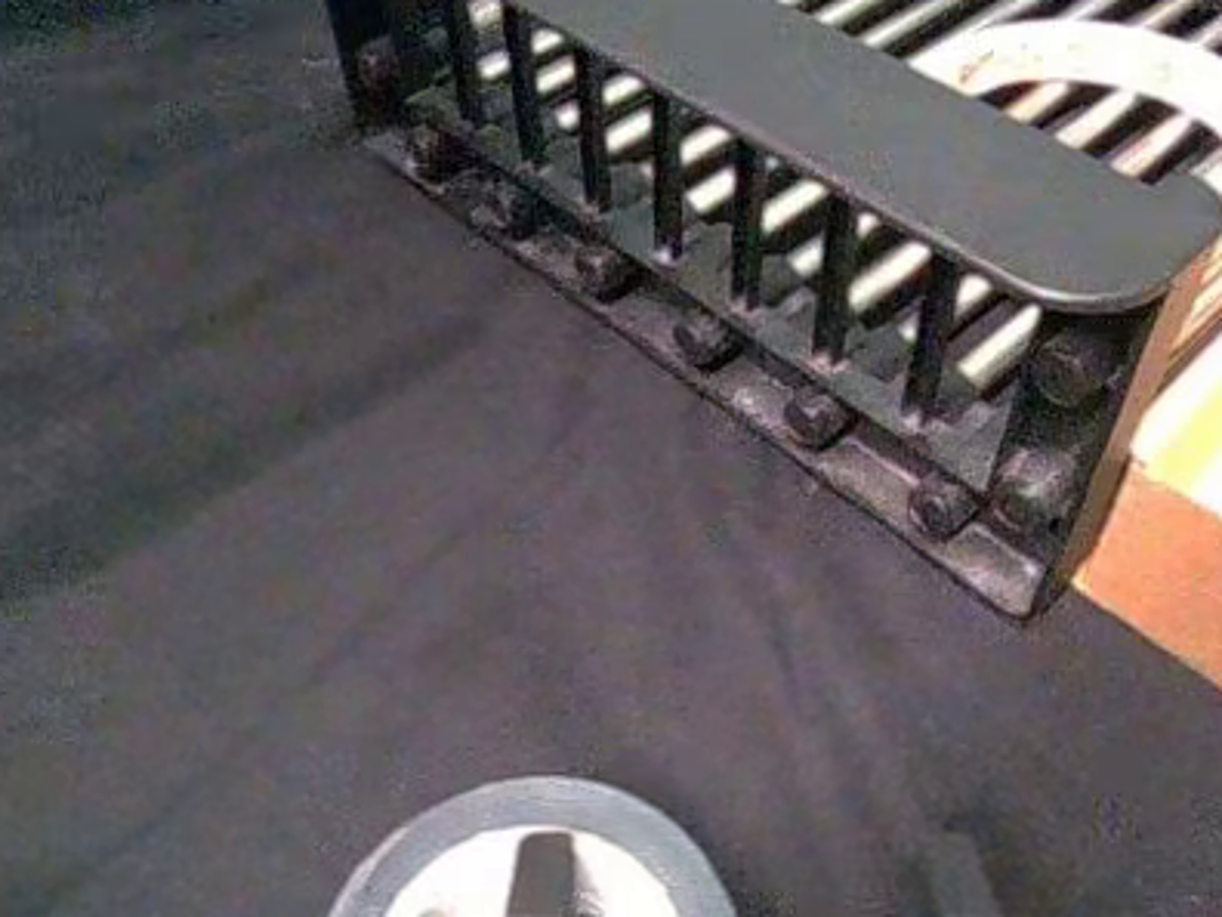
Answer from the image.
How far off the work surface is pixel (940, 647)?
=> roughly 0.0 cm
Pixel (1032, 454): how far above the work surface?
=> roughly 3.4 cm
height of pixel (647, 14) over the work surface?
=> roughly 8.6 cm
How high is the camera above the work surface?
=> roughly 19.0 cm
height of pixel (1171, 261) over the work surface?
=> roughly 8.7 cm
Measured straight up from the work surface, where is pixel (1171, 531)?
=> roughly 2.9 cm
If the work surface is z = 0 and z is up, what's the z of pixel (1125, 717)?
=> roughly 0.0 cm
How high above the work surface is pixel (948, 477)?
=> roughly 1.7 cm
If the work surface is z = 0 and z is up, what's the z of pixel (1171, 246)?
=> roughly 8.7 cm
